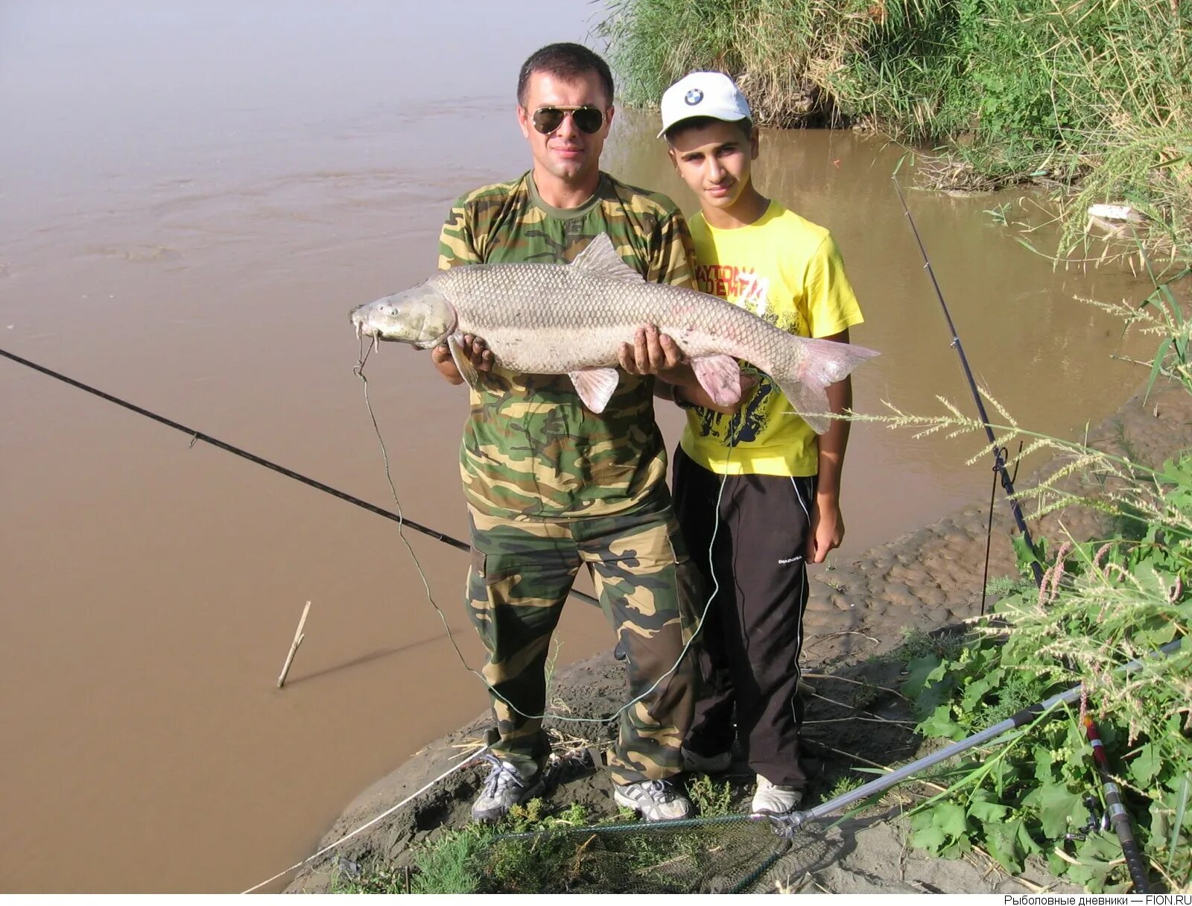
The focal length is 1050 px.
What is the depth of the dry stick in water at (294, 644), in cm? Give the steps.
Opposite edges: (311, 602), (279, 688)
Actual span ≈ 36.7 cm
Span in the image = √((311 − 279)² + (688 − 602)²) = 92 px
Distance = focal length × actual span ÷ span in the image = 1050 × 36.7 ÷ 92 = 418.9 cm
